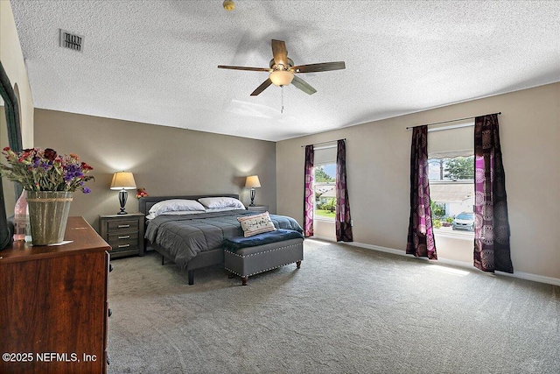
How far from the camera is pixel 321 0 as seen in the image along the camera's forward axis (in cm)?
220

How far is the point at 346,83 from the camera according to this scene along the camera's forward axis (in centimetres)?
371

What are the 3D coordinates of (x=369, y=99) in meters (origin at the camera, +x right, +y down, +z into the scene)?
(1.41, -1.37, 4.12)

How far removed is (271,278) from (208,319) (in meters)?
1.16

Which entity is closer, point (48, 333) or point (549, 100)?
point (48, 333)

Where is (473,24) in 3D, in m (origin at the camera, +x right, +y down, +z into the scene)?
(1.78, -1.49, 2.41)

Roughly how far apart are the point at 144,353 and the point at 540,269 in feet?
14.9

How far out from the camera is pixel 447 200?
167 inches

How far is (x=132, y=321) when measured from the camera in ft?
7.87

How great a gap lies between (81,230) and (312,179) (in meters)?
5.04

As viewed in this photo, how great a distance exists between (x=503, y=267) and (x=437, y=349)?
2.40 metres

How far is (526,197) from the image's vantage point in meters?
3.45

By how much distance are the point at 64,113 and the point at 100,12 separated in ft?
9.43

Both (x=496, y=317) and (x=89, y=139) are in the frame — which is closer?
(x=496, y=317)

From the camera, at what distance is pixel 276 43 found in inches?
95.2

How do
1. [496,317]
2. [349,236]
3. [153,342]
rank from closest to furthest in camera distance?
[153,342]
[496,317]
[349,236]

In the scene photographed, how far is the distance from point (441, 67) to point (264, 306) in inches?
134

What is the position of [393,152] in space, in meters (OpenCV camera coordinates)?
(2.06, -0.62, 4.76)

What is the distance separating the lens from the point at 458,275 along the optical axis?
3.60 metres

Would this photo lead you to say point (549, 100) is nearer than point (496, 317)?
No

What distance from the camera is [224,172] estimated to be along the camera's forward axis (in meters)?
6.23

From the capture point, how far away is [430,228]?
13.9 feet

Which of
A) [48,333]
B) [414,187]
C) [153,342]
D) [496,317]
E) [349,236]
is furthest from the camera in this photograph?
[349,236]
